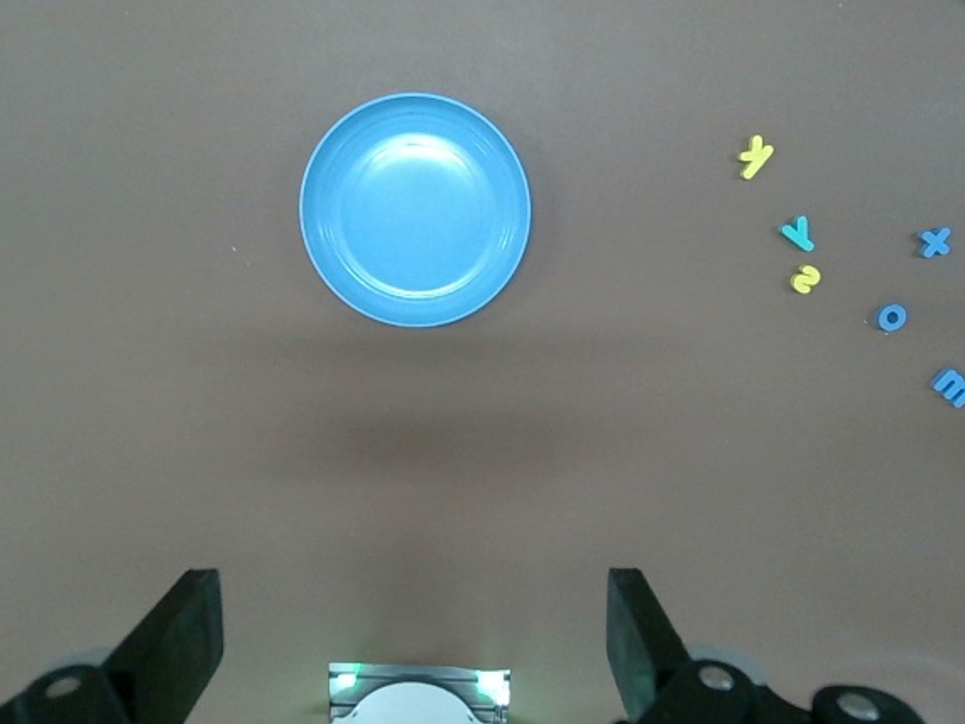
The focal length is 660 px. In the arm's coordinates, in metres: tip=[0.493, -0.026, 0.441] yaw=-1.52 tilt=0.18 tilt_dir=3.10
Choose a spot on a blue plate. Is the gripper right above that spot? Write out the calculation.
Blue plate: pixel (413, 200)
Going straight down, the gripper lands at: (454, 274)
Gap right in the image: about -0.035 m
Gap up in the image: about 0.066 m
Image right, in the arm's axes = (cos(yaw), sin(yaw)) = (cos(-1.52), sin(-1.52)) = (0.051, -0.999)
Image up, in the arm's axes = (-sin(yaw), cos(yaw)) = (0.999, 0.051)
Move = gap right * image right + gap up * image up = -0.035 * (0.051, -0.999) + 0.066 * (0.999, 0.051) = (0.064, 0.038) m
Target = tip + move = (0.493, -0.026) + (0.064, 0.038) = (0.557, 0.012) m
Length of the move = sqrt(0.064^2 + 0.038^2) = 0.074 m
Lined up (within 0.02 m)? 0.074 >= 0.02, so no
